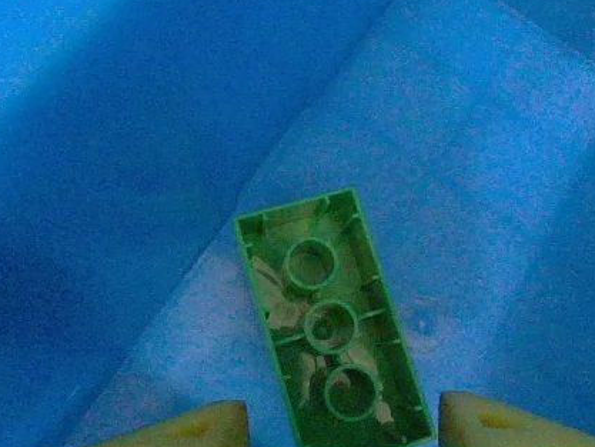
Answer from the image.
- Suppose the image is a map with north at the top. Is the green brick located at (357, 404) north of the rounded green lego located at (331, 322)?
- no
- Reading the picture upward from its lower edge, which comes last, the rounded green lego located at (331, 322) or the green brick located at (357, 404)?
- the rounded green lego
